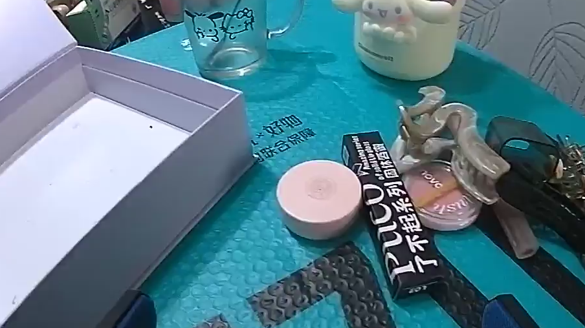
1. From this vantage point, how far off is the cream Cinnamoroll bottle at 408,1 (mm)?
About 272 mm.
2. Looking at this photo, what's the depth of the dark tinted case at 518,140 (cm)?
About 23.9 cm.
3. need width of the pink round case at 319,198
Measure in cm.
About 4.8 cm.
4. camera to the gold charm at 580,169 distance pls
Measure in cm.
About 23.0 cm.
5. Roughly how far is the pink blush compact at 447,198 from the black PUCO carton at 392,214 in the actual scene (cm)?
About 4.2 cm.
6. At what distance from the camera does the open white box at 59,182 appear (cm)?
About 26.9 cm.
